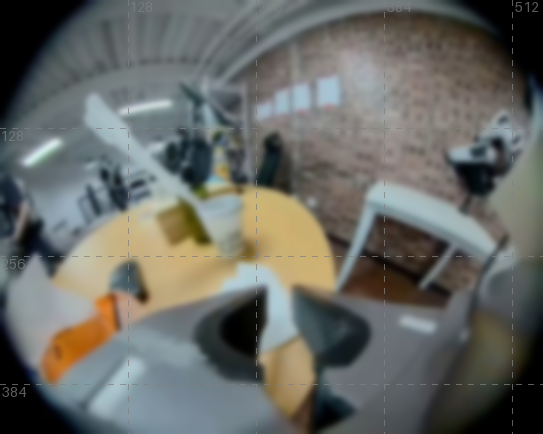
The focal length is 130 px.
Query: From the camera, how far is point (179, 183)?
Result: 0.152 metres
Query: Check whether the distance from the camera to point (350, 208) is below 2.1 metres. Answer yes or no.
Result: Yes
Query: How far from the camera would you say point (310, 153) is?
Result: 1.192 metres
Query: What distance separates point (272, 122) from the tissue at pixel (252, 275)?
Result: 1.757 metres
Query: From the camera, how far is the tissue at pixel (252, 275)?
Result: 0.183 metres
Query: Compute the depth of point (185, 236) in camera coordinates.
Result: 0.268 metres
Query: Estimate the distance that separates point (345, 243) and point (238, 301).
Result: 1.427 metres
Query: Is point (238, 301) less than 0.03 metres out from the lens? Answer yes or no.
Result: No
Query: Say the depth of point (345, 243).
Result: 1.263 metres
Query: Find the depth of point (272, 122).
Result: 1.357 metres
